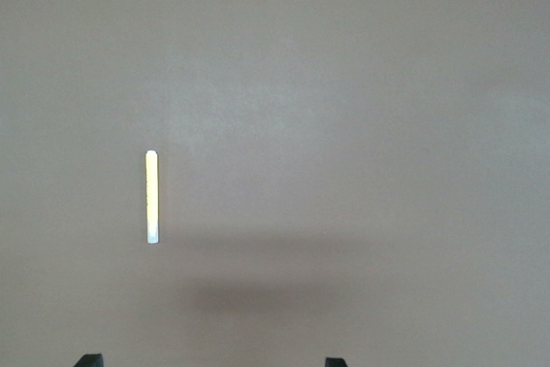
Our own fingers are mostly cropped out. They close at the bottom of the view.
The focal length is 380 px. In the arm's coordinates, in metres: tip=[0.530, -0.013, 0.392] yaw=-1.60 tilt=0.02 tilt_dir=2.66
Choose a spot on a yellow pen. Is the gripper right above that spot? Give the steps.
Yellow pen: pixel (150, 196)
Spot straight below the gripper: (234, 231)
Error right in the image ≈ -0.121 m
Error up in the image ≈ 0.054 m
Image right, in the arm's axes = (cos(yaw), sin(yaw)) = (cos(-1.60), sin(-1.60)) = (-0.029, -1.000)
Image up, in the arm's axes = (-sin(yaw), cos(yaw)) = (1.000, -0.029)
Move = error right × image right + error up × image up = -0.121 × (-0.029, -1.000) + 0.054 × (1.000, -0.029) = (0.058, 0.119) m
New position = tip + move = (0.530, -0.013) + (0.058, 0.119) = (0.588, 0.106) m
Distance to move = √(0.058² + 0.119²) = 0.132 m
Lined up (within 0.02 m)? 0.132 ≥ 0.02, so no
